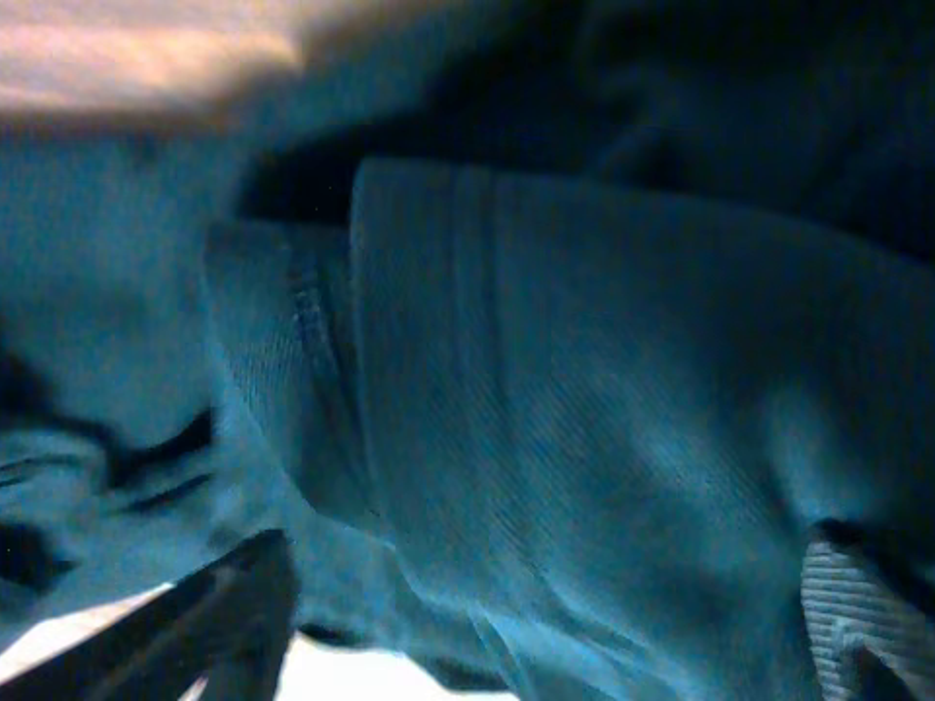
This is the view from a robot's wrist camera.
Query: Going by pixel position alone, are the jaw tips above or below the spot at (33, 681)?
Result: Above.
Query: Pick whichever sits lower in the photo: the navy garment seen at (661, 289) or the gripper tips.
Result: The gripper tips.
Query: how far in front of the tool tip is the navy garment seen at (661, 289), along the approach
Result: About 0.4 in.
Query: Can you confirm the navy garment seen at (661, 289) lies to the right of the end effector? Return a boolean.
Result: True
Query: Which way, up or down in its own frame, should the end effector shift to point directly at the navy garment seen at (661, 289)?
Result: Up.
